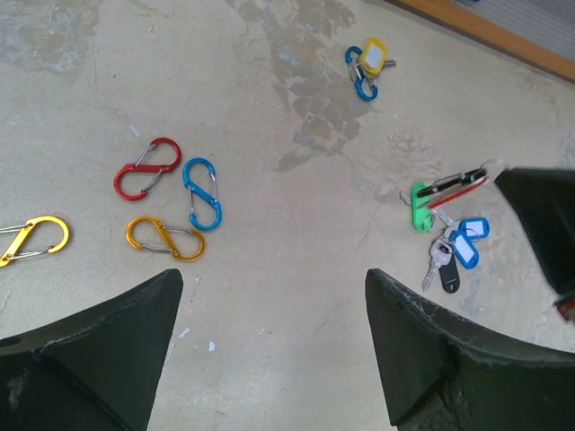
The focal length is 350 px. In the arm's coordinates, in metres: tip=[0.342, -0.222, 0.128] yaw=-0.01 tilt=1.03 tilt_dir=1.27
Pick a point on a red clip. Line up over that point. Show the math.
Red clip: pixel (160, 170)
Spot straight below the gripper: (209, 272)
Offset right in the picture ~ -0.037 m
Offset up in the picture ~ 0.068 m
Picture right, in the arm's axes = (cos(yaw), sin(yaw)) = (cos(-0.01), sin(-0.01)) = (1.000, -0.010)
Picture up, in the arm's axes = (-sin(yaw), cos(yaw)) = (0.010, 1.000)
Move = offset right * picture right + offset up * picture up = -0.037 * (1.000, -0.010) + 0.068 * (0.010, 1.000) = (-0.036, 0.068) m
Goal = tip + move = (0.342, -0.222) + (-0.036, 0.068) = (0.306, -0.154) m
Length of the move = sqrt((-0.036)**2 + 0.068**2) = 0.077 m
Lined up already (within 0.02 m)? 0.077 >= 0.02, so no
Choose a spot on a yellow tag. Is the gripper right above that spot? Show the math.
Yellow tag: pixel (372, 60)
Spot straight below the gripper: (209, 272)
Offset right in the picture ~ 0.136 m
Offset up in the picture ~ 0.189 m
Picture right, in the arm's axes = (cos(yaw), sin(yaw)) = (cos(-0.01), sin(-0.01)) = (1.000, -0.010)
Picture up, in the arm's axes = (-sin(yaw), cos(yaw)) = (0.010, 1.000)
Move = offset right * picture right + offset up * picture up = 0.136 * (1.000, -0.010) + 0.189 * (0.010, 1.000) = (0.138, 0.188) m
Goal = tip + move = (0.342, -0.222) + (0.138, 0.188) = (0.480, -0.034) m
Length of the move = sqrt(0.138**2 + 0.188**2) = 0.233 m
Lined up (within 0.02 m)? 0.233 >= 0.02, so no
